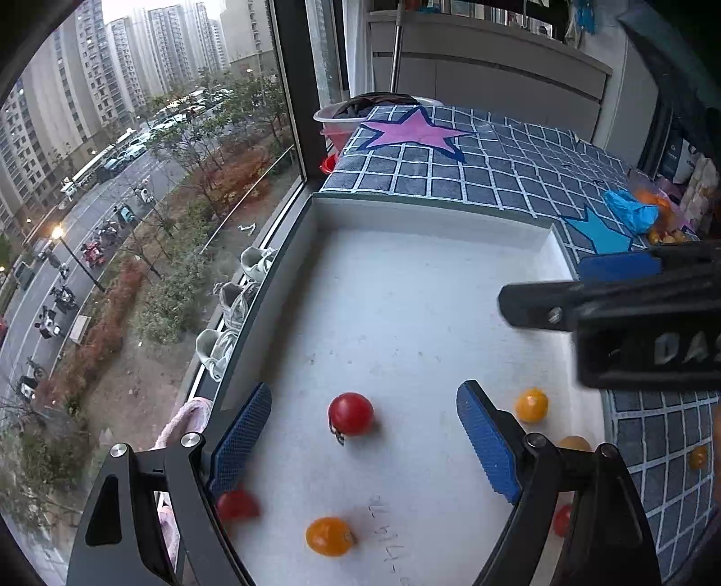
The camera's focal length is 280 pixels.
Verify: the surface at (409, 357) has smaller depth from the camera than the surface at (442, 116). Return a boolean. True
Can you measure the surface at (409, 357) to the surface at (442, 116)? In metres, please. About 0.493 m
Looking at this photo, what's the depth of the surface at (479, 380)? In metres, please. About 0.151 m
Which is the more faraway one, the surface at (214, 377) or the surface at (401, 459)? The surface at (214, 377)
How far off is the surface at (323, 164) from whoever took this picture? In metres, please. About 0.868 m
